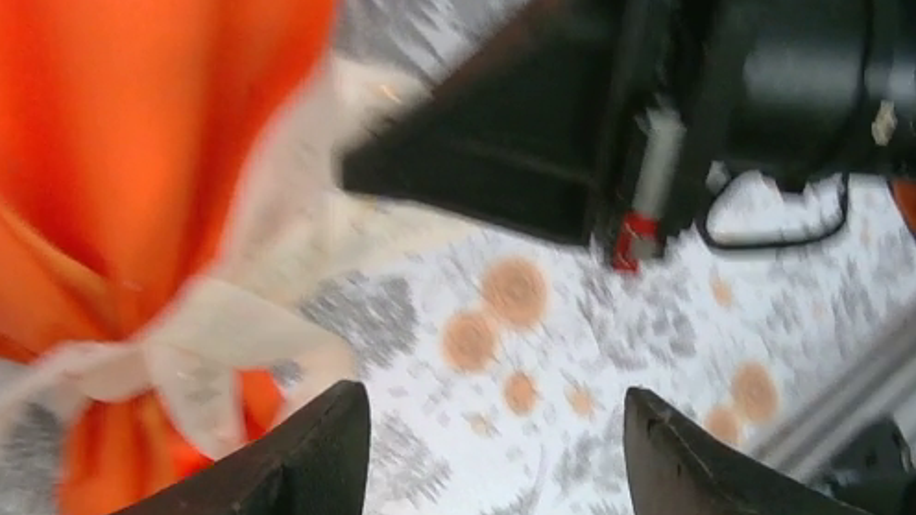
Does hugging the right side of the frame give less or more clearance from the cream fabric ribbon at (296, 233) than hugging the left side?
More.
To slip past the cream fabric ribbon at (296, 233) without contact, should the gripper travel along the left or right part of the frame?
Right.
